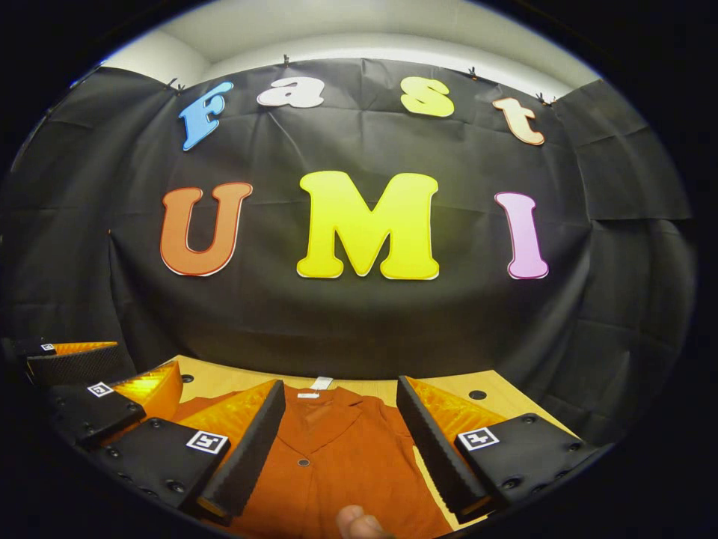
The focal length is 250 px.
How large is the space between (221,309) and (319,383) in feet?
1.252

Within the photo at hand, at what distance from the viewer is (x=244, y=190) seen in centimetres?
58.8

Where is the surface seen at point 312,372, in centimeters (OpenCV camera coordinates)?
(-14.2, 36.7, 68.3)

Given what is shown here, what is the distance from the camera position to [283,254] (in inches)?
23.41

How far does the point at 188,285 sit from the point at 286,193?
422mm

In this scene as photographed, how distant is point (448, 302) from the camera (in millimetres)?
618

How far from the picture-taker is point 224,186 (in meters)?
0.583

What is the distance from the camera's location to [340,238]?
0.593m

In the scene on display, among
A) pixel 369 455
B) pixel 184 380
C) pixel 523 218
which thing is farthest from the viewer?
pixel 523 218

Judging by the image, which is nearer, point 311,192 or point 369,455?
point 369,455

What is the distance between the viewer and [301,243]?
59.5 cm

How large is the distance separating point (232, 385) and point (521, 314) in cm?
93.9

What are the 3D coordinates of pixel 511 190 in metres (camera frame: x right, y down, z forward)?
(0.504, -0.293, 0.634)

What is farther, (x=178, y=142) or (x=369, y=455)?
(x=178, y=142)

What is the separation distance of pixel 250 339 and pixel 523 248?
0.882m

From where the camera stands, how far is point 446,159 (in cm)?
62.7

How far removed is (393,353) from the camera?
0.667 metres

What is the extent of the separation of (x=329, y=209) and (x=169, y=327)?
0.709 metres

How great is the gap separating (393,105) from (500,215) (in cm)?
53.3

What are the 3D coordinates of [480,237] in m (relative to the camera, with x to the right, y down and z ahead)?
(0.346, -0.103, 0.616)

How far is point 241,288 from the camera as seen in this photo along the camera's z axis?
1.943ft

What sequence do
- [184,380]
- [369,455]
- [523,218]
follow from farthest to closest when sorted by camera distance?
[523,218]
[184,380]
[369,455]

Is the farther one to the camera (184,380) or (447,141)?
(447,141)
